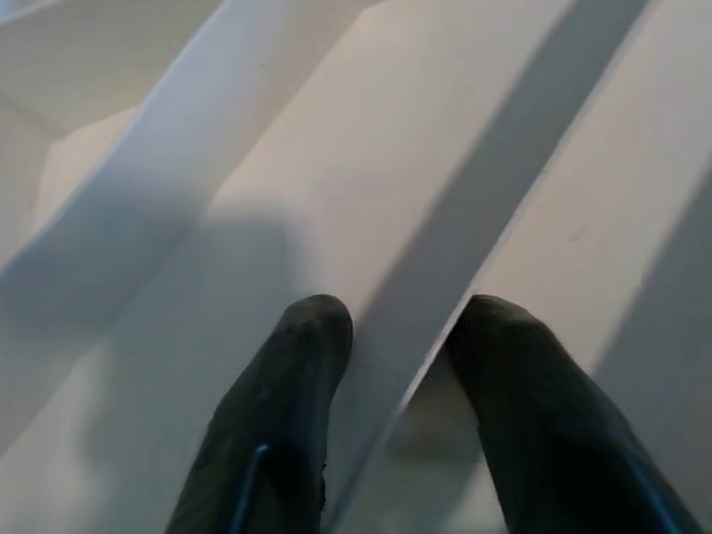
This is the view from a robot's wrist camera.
Prompt: Estimate the camera's range to the thin rib seen at (385, 423). Answer in cm. Leave out the unit.
Response: 8.7

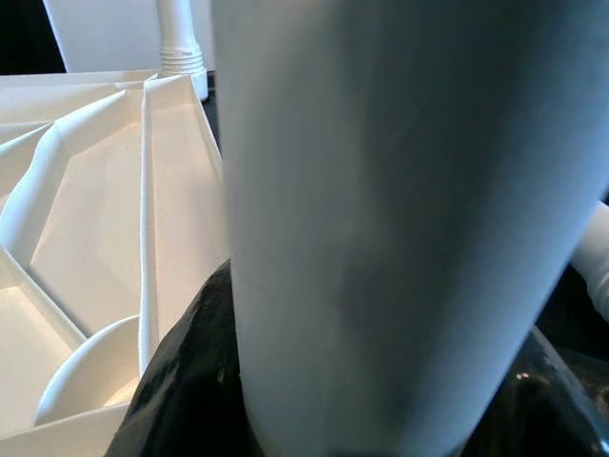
Prompt: Estimate the camera's range to the spot at (79, 160). Answer in cm. Leave out the unit.
Response: 28.4

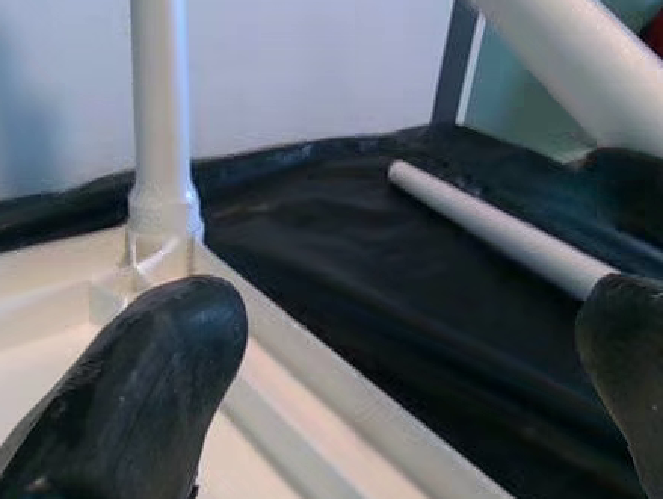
Prompt: Estimate the camera's range to the spot at (151, 266). Answer in cm. Leave out the unit.
Response: 39.8

